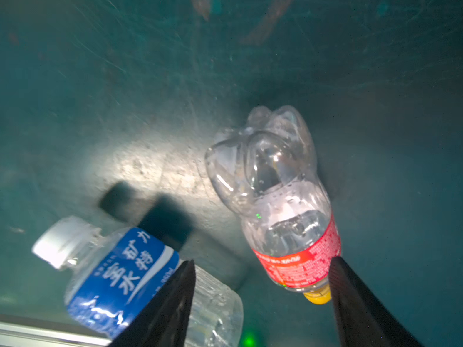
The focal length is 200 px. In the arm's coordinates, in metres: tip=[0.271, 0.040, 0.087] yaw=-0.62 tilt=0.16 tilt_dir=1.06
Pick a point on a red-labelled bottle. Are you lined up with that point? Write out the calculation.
Red-labelled bottle: pixel (277, 208)
Going straight down, the gripper lands at: (263, 245)
Error right in the image ≈ 0.007 m
Error up in the image ≈ 0.023 m
Image right, in the arm's axes = (cos(yaw), sin(yaw)) = (cos(-0.62), sin(-0.62)) = (0.814, -0.581)
Image up, in the arm's axes = (-sin(yaw), cos(yaw)) = (0.581, 0.814)
Move = error right * image right + error up * image up = 0.007 * (0.814, -0.581) + 0.023 * (0.581, 0.814) = (0.019, 0.015) m
Target = tip + move = (0.271, 0.040) + (0.019, 0.015) = (0.290, 0.055) m
Length of the move = sqrt(0.019^2 + 0.015^2) = 0.024 m
Lined up (within 0.02 m)? 0.024 >= 0.02, so no
